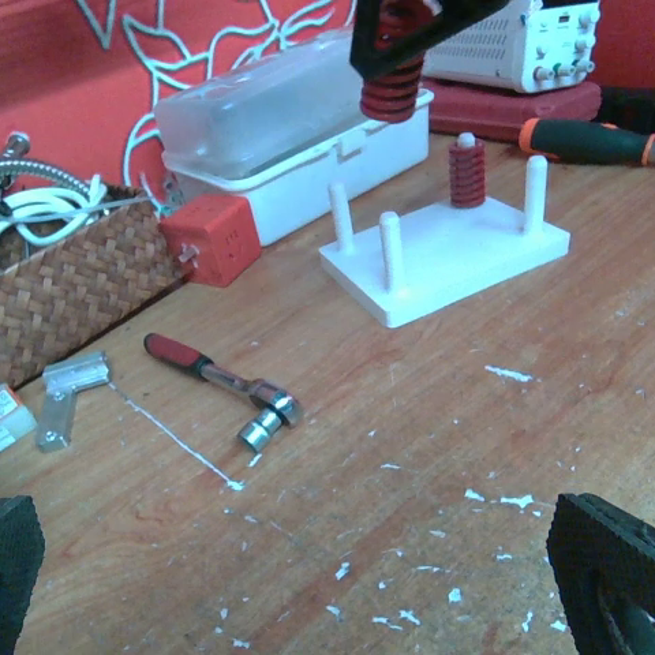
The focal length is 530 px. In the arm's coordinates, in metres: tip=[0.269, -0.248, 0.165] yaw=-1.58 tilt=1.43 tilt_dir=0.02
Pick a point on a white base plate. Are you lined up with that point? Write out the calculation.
White base plate: pixel (459, 251)
Where the gripper would land if lowered vertically: below the picture
Offset right in the picture ≈ 0.104 m
Offset up in the picture ≈ 0.315 m
Picture right, in the arm's axes = (cos(yaw), sin(yaw)) = (cos(-1.58), sin(-1.58)) = (-0.009, -1.000)
Picture up, in the arm's axes = (-sin(yaw), cos(yaw)) = (1.000, -0.009)
Move = offset right × picture right + offset up × picture up = 0.104 × (-0.009, -1.000) + 0.315 × (1.000, -0.009) = (0.314, -0.107) m
New position = tip + move = (0.269, -0.248) + (0.314, -0.107) = (0.583, -0.355) m
Distance to move = √(0.314² + (-0.107)²) = 0.332 m
Lined up (within 0.02 m)? 0.332 ≥ 0.02, so no
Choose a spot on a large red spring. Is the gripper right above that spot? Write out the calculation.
Large red spring: pixel (467, 173)
Where the gripper would land if lowered vertically: below the picture
Offset right in the picture ≈ 0.128 m
Offset up in the picture ≈ 0.381 m
Picture right, in the arm's axes = (cos(yaw), sin(yaw)) = (cos(-1.58), sin(-1.58)) = (-0.009, -1.000)
Picture up, in the arm's axes = (-sin(yaw), cos(yaw)) = (1.000, -0.009)
Move = offset right × picture right + offset up × picture up = 0.128 × (-0.009, -1.000) + 0.381 × (1.000, -0.009) = (0.380, -0.131) m
New position = tip + move = (0.269, -0.248) + (0.380, -0.131) = (0.649, -0.379) m
Distance to move = √(0.380² + (-0.131)²) = 0.402 m
Lined up (within 0.02 m)? 0.402 ≥ 0.02, so no
